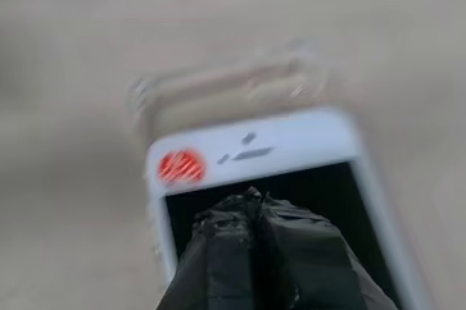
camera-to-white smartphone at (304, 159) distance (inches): 6
